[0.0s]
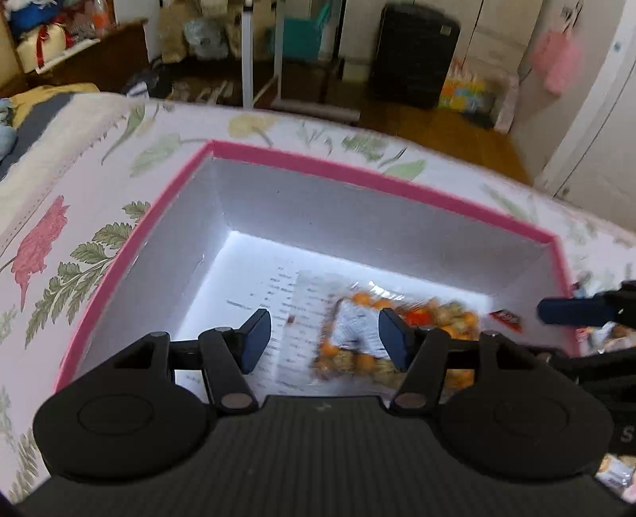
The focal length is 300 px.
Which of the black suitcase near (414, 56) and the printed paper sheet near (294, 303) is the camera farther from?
black suitcase

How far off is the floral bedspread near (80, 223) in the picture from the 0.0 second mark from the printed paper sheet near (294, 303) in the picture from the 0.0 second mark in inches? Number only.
11.4

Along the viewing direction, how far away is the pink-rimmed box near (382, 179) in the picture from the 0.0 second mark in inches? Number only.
7.7

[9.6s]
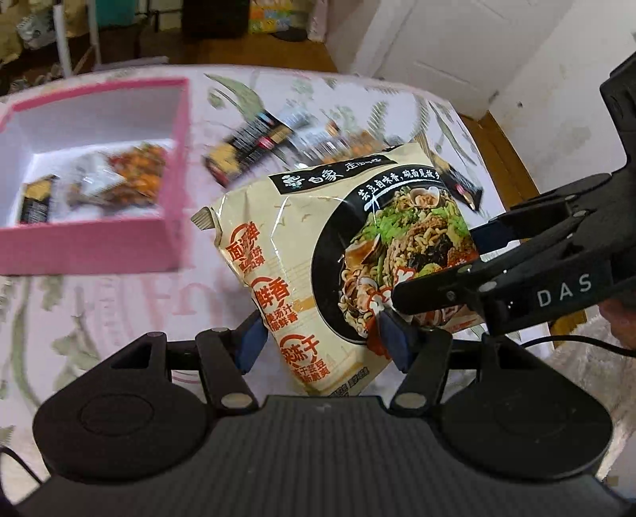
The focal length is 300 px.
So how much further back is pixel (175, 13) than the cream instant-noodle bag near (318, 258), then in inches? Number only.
38.3

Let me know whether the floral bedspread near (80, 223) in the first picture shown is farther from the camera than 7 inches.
yes

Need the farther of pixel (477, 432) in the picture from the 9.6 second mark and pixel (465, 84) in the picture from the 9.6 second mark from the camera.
pixel (465, 84) in the picture from the 9.6 second mark

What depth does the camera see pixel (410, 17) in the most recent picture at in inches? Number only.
40.1

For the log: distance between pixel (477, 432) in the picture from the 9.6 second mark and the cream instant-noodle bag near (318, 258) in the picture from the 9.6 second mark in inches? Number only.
4.5

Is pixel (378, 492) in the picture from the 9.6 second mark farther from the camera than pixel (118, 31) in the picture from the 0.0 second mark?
no

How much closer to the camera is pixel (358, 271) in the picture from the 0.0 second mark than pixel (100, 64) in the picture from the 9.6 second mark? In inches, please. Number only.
23.2

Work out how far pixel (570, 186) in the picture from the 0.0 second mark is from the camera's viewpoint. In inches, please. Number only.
40.2

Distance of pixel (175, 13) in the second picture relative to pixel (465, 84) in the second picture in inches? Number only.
67.1

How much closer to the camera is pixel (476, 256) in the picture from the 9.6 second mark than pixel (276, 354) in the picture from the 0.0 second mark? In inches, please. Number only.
1.7

